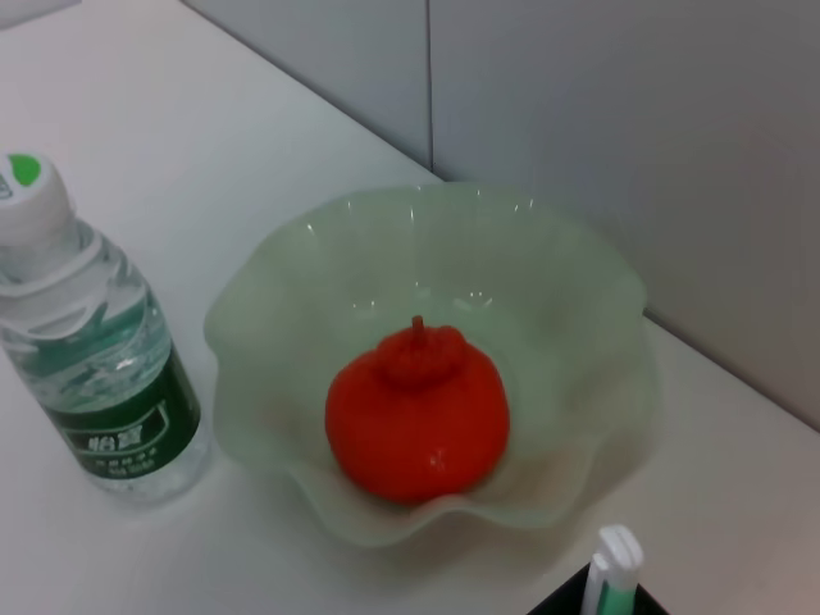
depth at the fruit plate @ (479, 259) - 44 centimeters
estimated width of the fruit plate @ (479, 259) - 20 centimeters
